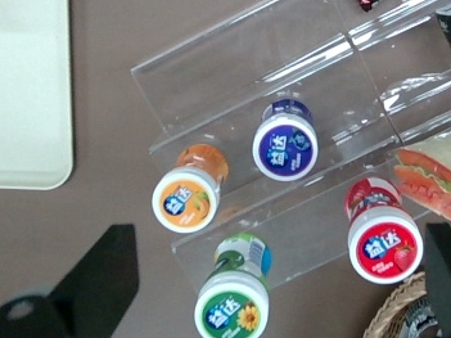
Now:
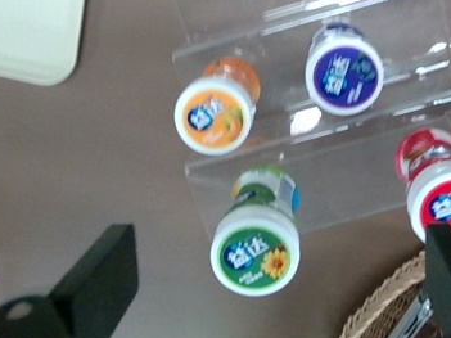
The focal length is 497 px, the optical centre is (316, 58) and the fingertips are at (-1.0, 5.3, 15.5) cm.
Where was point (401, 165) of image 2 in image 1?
[347, 213]
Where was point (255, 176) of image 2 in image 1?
[229, 244]
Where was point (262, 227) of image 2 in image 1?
[232, 290]
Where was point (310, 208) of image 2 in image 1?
[282, 262]
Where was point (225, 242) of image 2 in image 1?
[204, 307]
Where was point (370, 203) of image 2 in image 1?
[333, 249]
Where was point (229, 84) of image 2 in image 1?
[193, 172]
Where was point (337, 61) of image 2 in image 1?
[275, 138]
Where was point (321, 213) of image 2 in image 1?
[293, 265]
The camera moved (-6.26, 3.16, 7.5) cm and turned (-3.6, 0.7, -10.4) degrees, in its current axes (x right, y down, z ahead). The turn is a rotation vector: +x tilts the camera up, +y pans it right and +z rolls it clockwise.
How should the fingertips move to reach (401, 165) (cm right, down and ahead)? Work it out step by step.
In image 1: (347, 213)
Lens distortion: small
With the camera's turn undone = (347, 213) rotated by (3.6, -0.7, 10.4) degrees = (315, 182)
Parallax in x = 315 - 401 = -86 px
Pixels from centre = 315 - 316 = -1 px
Depth = (focal length * move right - pixels from centre * move ahead) / parallax = (497 * (-6.26) - (-1) * 7.5) / (-86) = (-3111.22 - (-7.5)) / (-86) = -3103.72 / (-86) = 36.1 cm
Right of the camera = (x - centre x) * depth / focal length = (401 - 316) * 36.1 / 497 = 6.2 cm
Down from the camera = (y - centre y) * depth / focal length = (165 - 58) * 36.1 / 497 = 7.8 cm
Offset = (right, down, depth) - fingertips = (6.2, 7.8, 36.1) - (-1.0, 5.3, 15.5) = (7.2, 2.5, 20.6) cm
Between the fingers? no
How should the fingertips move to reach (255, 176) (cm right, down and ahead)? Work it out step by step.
In image 1: (229, 244)
Lens distortion: small
With the camera's turn undone = (229, 244) rotated by (3.6, -0.7, 10.4) degrees = (196, 191)
Parallax in x = 196 - 255 = -59 px
Pixels from centre = 196 - 316 = -120 px
Depth = (focal length * move right - pixels from centre * move ahead) / parallax = (497 * (-6.26) - (-120) * 7.5) / (-59) = (-3111.22 - (-900)) / (-59) = -2211.22 / (-59) = 37.5 cm
Right of the camera = (x - centre x) * depth / focal length = (255 - 316) * 37.5 / 497 = -4.6 cm
Down from the camera = (y - centre y) * depth / focal length = (176 - 58) * 37.5 / 497 = 8.9 cm
Offset = (right, down, depth) - fingertips = (-4.6, 8.9, 37.5) - (-1.0, 5.3, 15.5) = (-3.6, 3.6, 22.0) cm
Between the fingers? no
